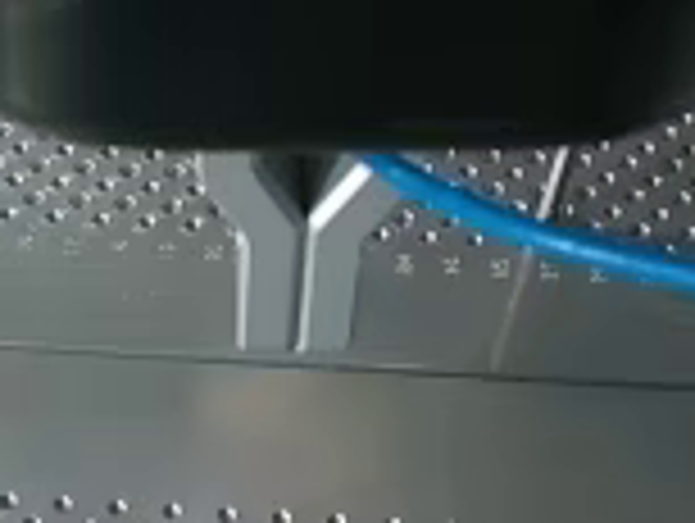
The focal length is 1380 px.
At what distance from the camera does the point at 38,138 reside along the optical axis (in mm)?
609

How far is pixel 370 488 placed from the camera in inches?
20.15

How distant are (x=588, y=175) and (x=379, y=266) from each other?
111 mm

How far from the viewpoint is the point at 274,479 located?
20.04 inches

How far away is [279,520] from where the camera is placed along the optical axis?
50.1 cm

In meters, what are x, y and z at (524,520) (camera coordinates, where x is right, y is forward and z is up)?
(0.064, 0.511, -0.094)

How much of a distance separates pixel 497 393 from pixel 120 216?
0.175 m

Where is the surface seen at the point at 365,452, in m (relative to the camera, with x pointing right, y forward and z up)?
(0.007, 0.521, -0.072)

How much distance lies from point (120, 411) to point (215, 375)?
4.1cm

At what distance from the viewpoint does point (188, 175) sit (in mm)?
605

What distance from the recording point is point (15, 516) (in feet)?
1.597

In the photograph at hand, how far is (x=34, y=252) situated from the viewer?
56.8cm

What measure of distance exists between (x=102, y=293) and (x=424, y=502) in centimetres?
15.5

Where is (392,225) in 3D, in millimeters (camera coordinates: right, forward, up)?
(19, 598, 16)

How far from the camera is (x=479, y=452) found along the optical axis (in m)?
0.527

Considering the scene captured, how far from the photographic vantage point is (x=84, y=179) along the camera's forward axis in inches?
23.52
